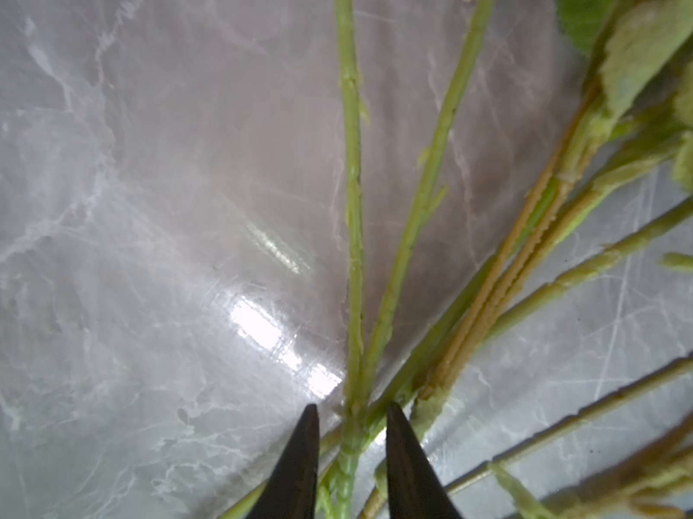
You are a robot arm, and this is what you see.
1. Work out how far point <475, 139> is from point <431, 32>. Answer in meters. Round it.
0.04
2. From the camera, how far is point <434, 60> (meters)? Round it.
0.09
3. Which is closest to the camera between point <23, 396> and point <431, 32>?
point <431, 32>
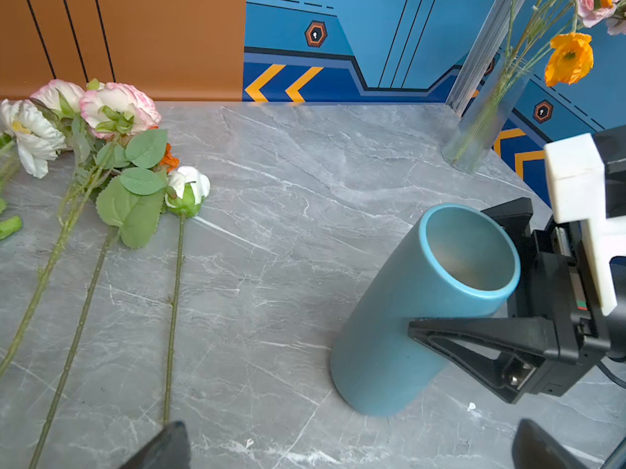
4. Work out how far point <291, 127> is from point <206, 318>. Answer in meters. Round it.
0.38
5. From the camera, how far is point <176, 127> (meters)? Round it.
0.56
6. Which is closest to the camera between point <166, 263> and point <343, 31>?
point <166, 263>
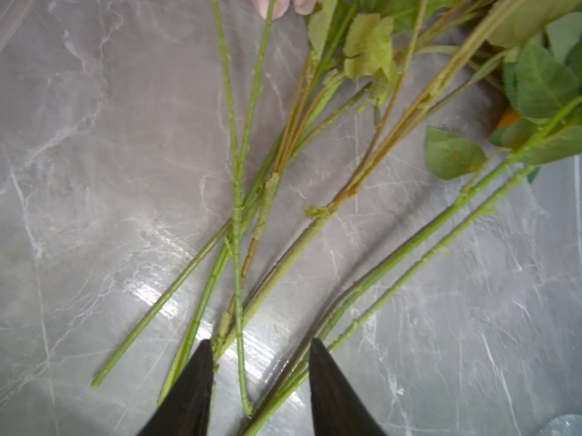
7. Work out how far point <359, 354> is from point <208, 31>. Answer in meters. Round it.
0.27
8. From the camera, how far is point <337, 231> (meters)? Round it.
0.21
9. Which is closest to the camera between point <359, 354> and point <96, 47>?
point <96, 47>
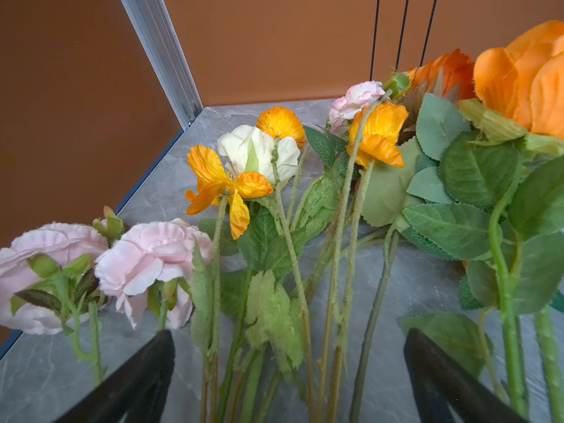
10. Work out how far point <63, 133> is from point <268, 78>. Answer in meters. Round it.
0.30
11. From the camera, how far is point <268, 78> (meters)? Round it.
0.42
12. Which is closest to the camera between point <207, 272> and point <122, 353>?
point <207, 272>
